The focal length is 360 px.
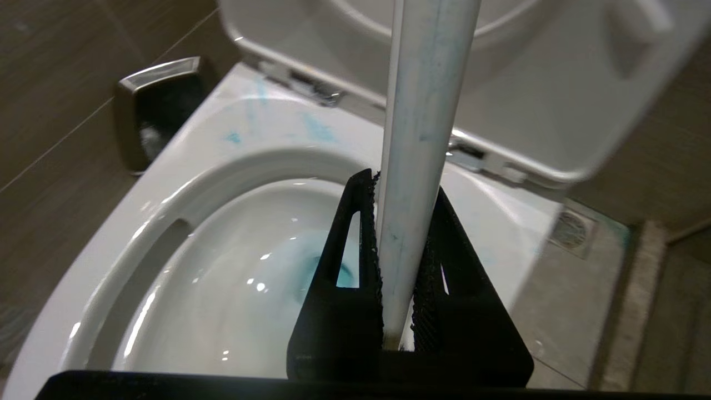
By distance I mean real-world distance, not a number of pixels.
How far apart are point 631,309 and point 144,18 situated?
3.399 feet

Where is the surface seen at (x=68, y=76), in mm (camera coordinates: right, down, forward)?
(-458, -194, 560)

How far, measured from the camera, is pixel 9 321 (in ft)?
1.776

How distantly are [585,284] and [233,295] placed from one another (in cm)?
69.5

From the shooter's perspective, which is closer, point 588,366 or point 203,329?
point 203,329

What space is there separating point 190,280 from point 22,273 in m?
0.469

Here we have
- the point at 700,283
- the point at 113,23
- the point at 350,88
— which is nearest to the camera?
the point at 350,88

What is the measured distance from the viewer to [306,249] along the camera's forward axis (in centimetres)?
51.7

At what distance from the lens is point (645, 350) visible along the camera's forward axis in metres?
0.632

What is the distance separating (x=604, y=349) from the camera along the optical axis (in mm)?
645

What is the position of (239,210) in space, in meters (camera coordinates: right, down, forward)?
(-0.148, 0.015, 0.448)

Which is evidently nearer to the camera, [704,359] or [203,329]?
[203,329]

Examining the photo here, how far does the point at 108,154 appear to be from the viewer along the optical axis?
680 mm

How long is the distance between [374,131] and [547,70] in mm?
187

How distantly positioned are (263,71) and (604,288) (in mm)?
773

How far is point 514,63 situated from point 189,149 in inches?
13.23

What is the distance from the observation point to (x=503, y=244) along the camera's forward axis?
34.0 centimetres

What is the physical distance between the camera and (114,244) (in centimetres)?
34.8

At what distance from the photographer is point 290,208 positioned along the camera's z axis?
1.553 ft

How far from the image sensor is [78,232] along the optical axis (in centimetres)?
70.3

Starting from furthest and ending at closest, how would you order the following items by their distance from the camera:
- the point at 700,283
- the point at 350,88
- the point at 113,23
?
the point at 700,283
the point at 113,23
the point at 350,88

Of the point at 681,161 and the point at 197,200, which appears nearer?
the point at 197,200

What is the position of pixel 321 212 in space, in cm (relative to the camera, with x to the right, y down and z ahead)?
(-4.7, 1.8, 48.2)
